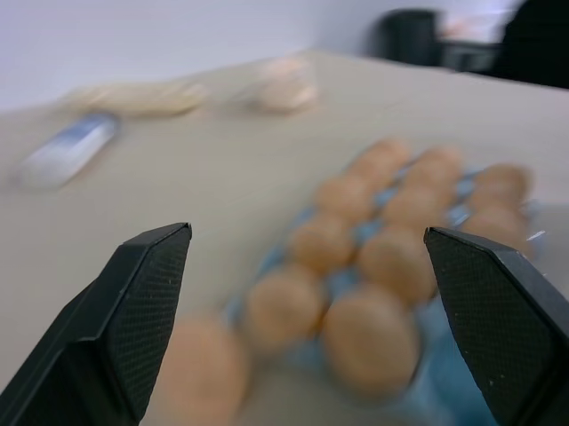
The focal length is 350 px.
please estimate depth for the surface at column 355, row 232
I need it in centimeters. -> 22.8cm
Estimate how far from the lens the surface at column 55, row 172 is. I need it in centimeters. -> 35.0cm
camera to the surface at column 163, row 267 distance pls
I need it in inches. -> 3.2in
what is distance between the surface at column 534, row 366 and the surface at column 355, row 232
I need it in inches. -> 6.6in
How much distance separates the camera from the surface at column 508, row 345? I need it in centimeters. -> 6.7cm
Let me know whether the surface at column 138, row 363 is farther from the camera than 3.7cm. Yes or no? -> yes
